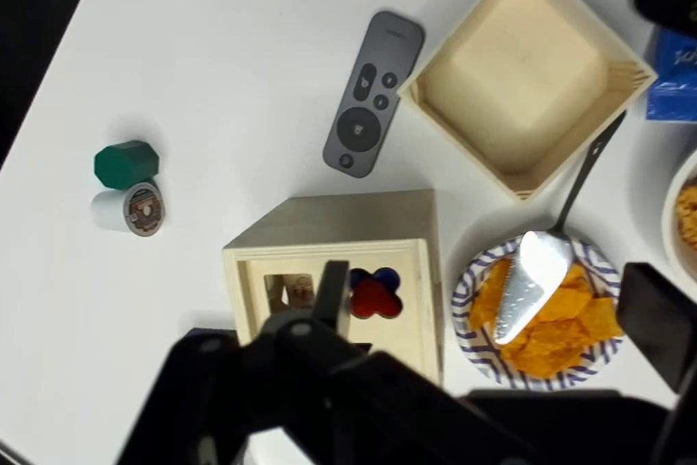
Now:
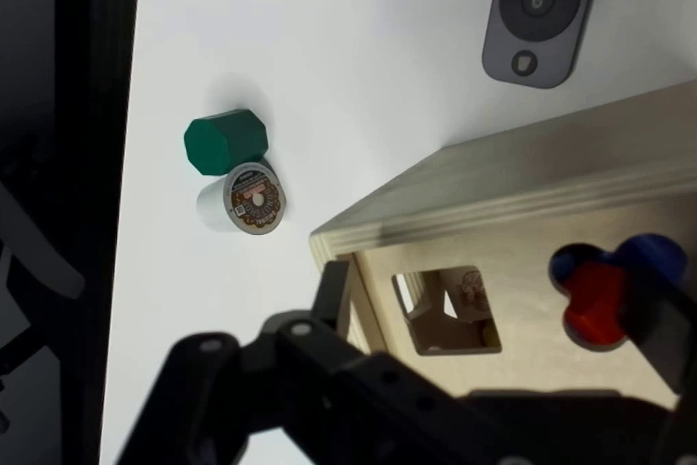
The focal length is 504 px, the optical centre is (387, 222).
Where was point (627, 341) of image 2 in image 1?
[374, 314]
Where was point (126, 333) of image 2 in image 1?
out of view
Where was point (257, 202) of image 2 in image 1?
[146, 212]
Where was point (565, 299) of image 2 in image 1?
[351, 294]
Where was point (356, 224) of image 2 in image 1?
[251, 246]
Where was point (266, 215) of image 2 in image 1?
[150, 222]
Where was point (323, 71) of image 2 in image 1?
[215, 132]
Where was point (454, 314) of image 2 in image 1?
[286, 301]
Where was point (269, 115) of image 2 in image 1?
[164, 149]
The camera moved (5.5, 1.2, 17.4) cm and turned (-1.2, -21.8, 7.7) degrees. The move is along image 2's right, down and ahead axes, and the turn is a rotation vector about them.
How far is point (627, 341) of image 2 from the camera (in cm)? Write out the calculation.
Same point in image 1: (374, 314)
Lens distortion: small
Corrected for the turn = (374, 314) rotated by (1.2, 21.8, -7.7) degrees = (586, 297)
Shift in y = 297 − 341 = -44 px
Pixels from centre = 297 − 222 = 75 px
Depth = (focal length × move down − pixels from centre × move ahead) / shift = (504 × 1.2 − 75 × 17.4) / (-44) = (604.8 − 1305) / (-44) = -700.2 / (-44) = 15.9 cm
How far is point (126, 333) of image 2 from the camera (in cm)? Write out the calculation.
Same point in image 1: out of view, so can't triangulate
Depth by eye ≈ 52.7 cm
